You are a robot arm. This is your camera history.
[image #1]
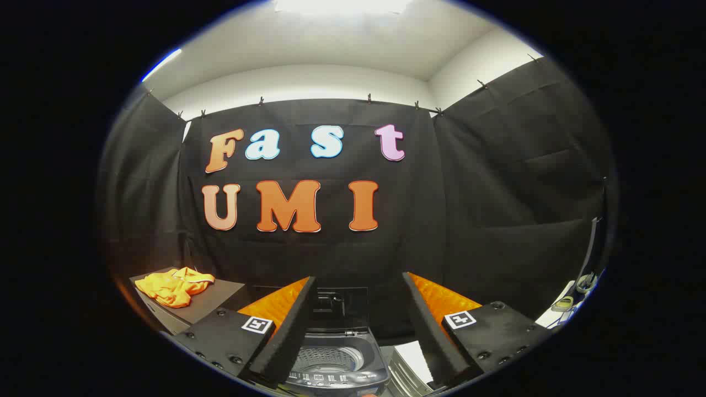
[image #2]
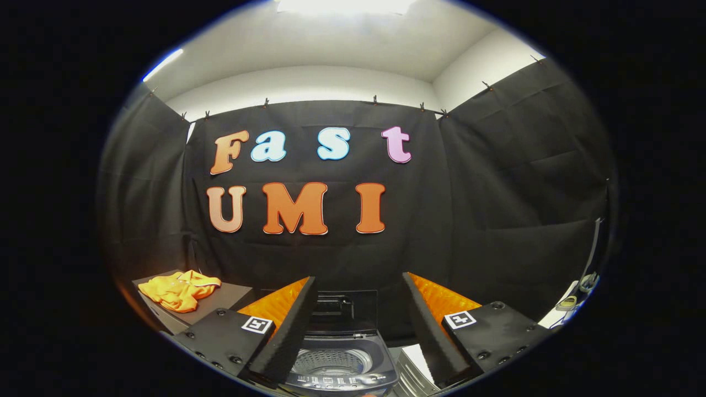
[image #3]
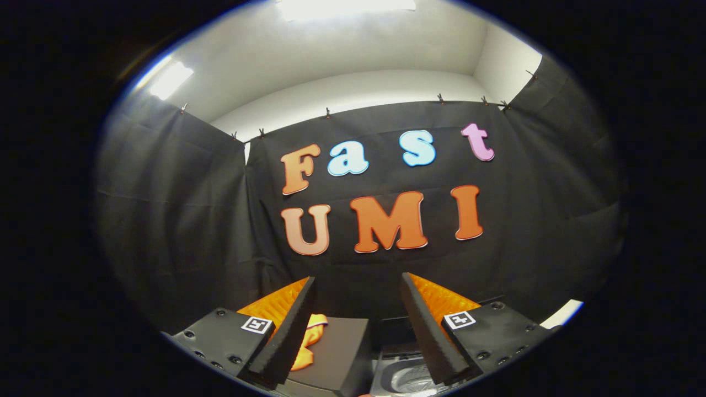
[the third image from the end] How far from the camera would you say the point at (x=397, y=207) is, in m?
1.039 m
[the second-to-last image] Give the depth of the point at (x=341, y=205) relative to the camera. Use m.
0.992 m
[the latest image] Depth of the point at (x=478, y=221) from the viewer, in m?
0.790 m
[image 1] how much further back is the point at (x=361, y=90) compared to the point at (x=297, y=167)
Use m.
0.262 m
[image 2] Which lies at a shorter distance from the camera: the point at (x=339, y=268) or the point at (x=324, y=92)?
The point at (x=339, y=268)
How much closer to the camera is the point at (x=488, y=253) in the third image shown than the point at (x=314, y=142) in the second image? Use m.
0.276 m
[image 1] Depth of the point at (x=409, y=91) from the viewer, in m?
1.378 m
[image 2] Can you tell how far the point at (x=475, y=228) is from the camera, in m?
0.845 m
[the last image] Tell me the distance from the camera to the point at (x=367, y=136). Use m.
1.006 m
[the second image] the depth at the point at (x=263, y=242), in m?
0.898 m
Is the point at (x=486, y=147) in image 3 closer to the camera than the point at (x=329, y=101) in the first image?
Yes
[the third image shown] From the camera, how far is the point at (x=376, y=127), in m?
1.008 m
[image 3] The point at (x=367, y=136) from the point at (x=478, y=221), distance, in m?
0.853 m
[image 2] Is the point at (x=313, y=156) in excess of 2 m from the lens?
No
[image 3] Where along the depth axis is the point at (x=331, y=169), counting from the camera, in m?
1.001 m
